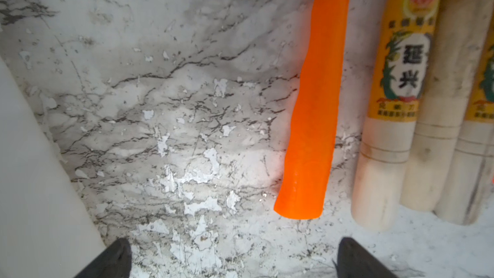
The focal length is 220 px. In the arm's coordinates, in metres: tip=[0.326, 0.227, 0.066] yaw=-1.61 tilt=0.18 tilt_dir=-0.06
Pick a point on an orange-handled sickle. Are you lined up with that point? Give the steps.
Orange-handled sickle: pixel (315, 115)
Spot straight below the gripper: (229, 180)
Error right in the image ≈ 0.047 m
Error up in the image ≈ 0.047 m
Image right, in the arm's axes = (cos(yaw), sin(yaw)) = (cos(-1.61), sin(-1.61)) = (-0.039, -0.999)
Image up, in the arm's axes = (-sin(yaw), cos(yaw)) = (0.999, -0.039)
Move = error right * image right + error up * image up = 0.047 * (-0.039, -0.999) + 0.047 * (0.999, -0.039) = (0.045, -0.049) m
New position = tip + move = (0.326, 0.227) + (0.045, -0.049) = (0.371, 0.178) m
Distance to move = sqrt(0.045^2 + (-0.049)^2) = 0.067 m
Lined up (within 0.02 m)? 0.067 >= 0.02, so no
